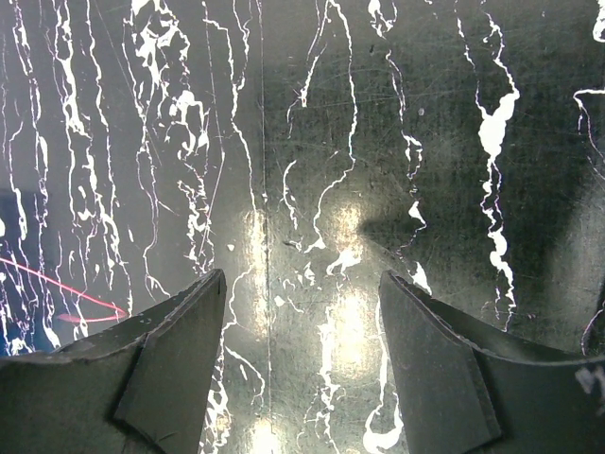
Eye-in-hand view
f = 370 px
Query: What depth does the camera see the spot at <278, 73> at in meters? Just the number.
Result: 0.214
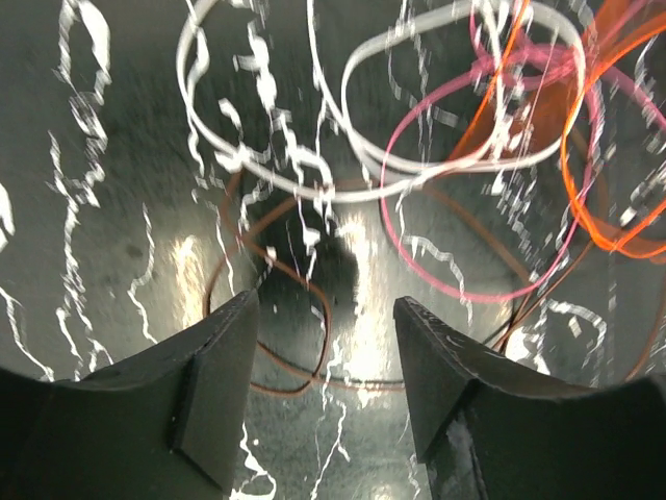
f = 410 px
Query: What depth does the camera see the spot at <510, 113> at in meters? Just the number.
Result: 0.199
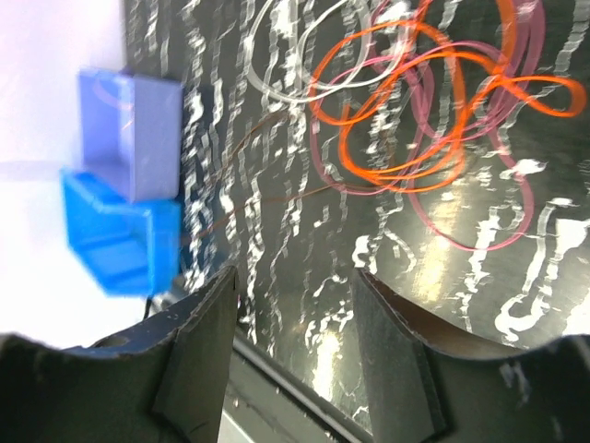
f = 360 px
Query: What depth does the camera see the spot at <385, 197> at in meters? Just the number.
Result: 0.310
